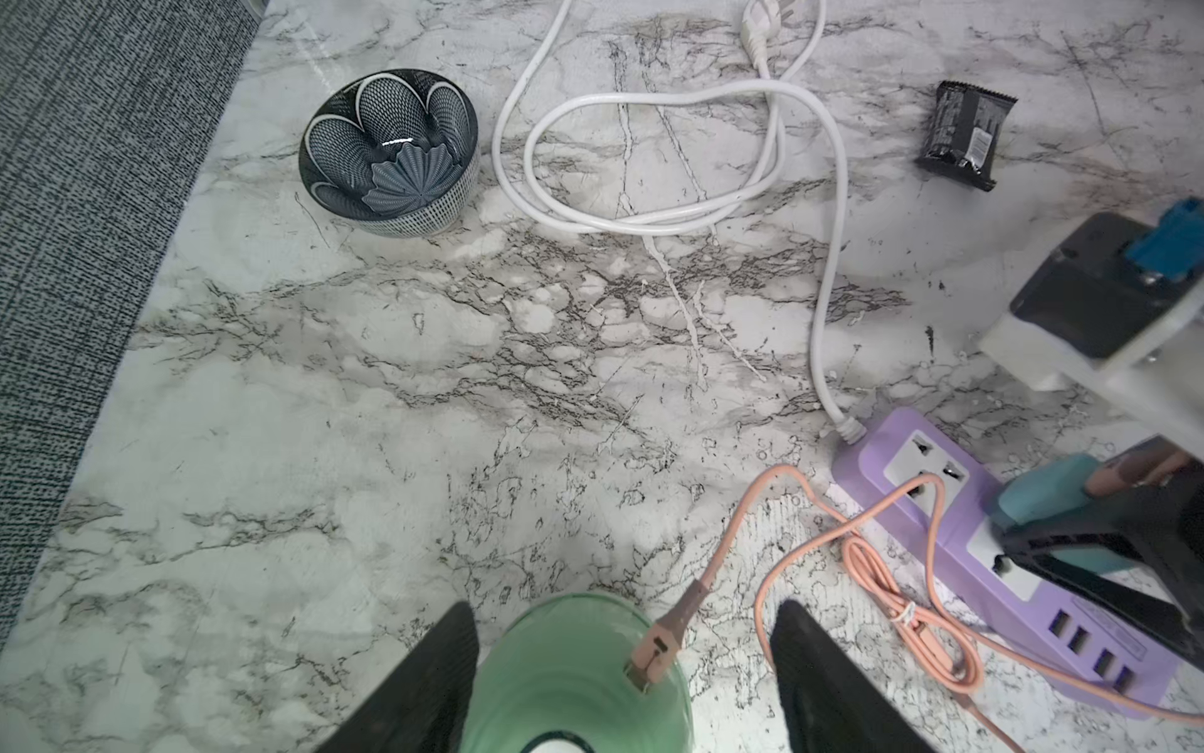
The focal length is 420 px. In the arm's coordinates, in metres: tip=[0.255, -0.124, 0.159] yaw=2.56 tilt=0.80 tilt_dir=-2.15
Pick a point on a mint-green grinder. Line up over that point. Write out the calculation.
Mint-green grinder: pixel (558, 699)
Going straight down, the gripper lands at: (616, 570)
Error right in the image: about -0.017 m
Error up in the image: about -0.024 m
Image right, in the arm's axes = (cos(yaw), sin(yaw)) = (cos(2.56), sin(2.56)) = (-0.836, 0.549)
Image up, in the arm's axes = (-sin(yaw), cos(yaw)) = (-0.549, -0.836)
Move = error right * image right + error up * image up = -0.017 * (-0.836, 0.549) + (-0.024) * (-0.549, -0.836) = (0.027, 0.011) m
Goal = tip + move = (0.255, -0.124) + (0.027, 0.011) = (0.282, -0.113) m
Length of the move = sqrt(0.027^2 + 0.011^2) = 0.029 m
Lined up before the move (within 0.02 m)? 0.029 >= 0.02, so no
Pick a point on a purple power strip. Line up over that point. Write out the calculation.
Purple power strip: pixel (1051, 625)
Going straight down, the gripper lands at: (616, 570)
Error right in the image: about 0.209 m
Error up in the image: about -0.021 m
Image right, in the arm's axes = (cos(yaw), sin(yaw)) = (cos(2.56), sin(2.56)) = (-0.836, 0.549)
Image up, in the arm's axes = (-sin(yaw), cos(yaw)) = (-0.549, -0.836)
Move = error right * image right + error up * image up = 0.209 * (-0.836, 0.549) + (-0.021) * (-0.549, -0.836) = (-0.163, 0.132) m
Goal = tip + move = (0.255, -0.124) + (-0.163, 0.132) = (0.092, 0.008) m
Length of the move = sqrt((-0.163)^2 + 0.132^2) = 0.210 m
Lined up before the move (within 0.02 m)? 0.210 >= 0.02, so no
